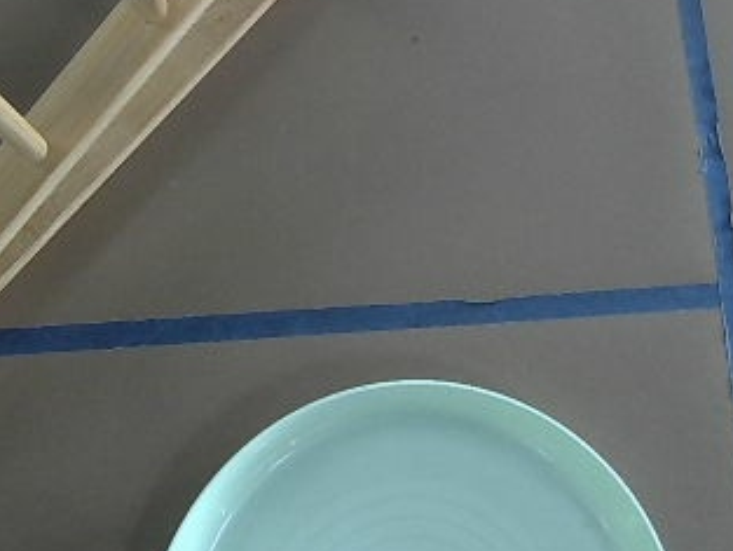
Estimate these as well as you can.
<question>distance camera the spot at (467, 404)
Use metres. Answer in a sentence.</question>
<answer>The distance from the camera to the spot at (467, 404) is 0.394 m.</answer>
<question>distance camera the spot at (296, 357)
Use metres. Answer in a sentence.</question>
<answer>The distance from the camera to the spot at (296, 357) is 0.404 m.</answer>
<question>distance camera the spot at (673, 8)
Use metres. Answer in a sentence.</question>
<answer>The distance from the camera to the spot at (673, 8) is 0.429 m.</answer>
<question>distance camera the spot at (359, 216)
Use metres. Answer in a sentence.</question>
<answer>The distance from the camera to the spot at (359, 216) is 0.411 m.</answer>
<question>distance camera the spot at (731, 512)
Use metres. Answer in a sentence.</question>
<answer>The distance from the camera to the spot at (731, 512) is 0.410 m.</answer>
<question>distance camera the spot at (291, 547)
Use metres. Answer in a sentence.</question>
<answer>The distance from the camera to the spot at (291, 547) is 0.393 m.</answer>
